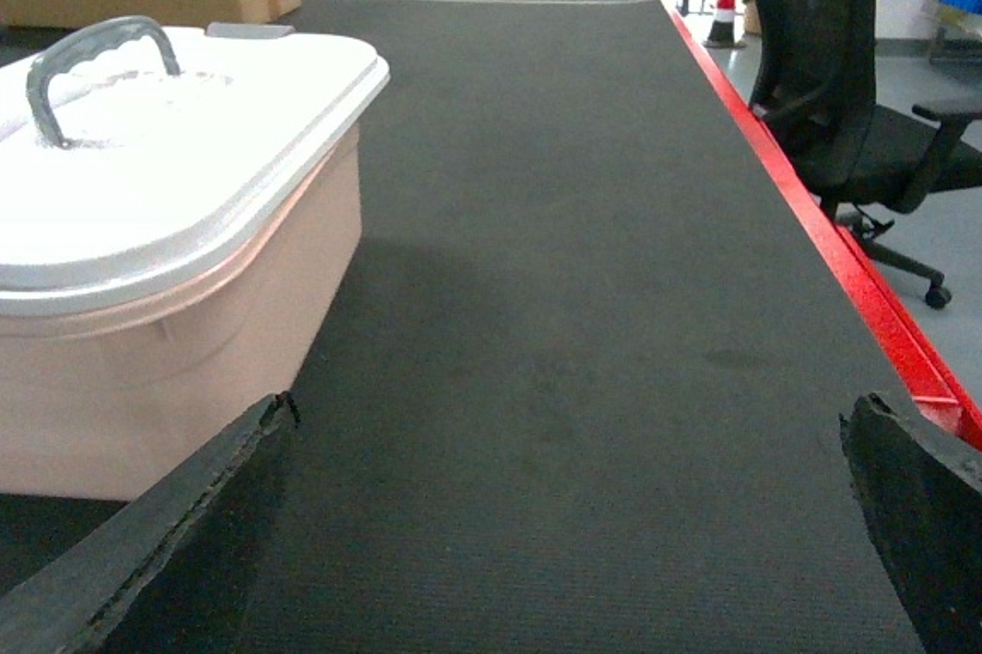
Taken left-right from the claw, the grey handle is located nine inches to the left.
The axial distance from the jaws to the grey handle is eleven inches.
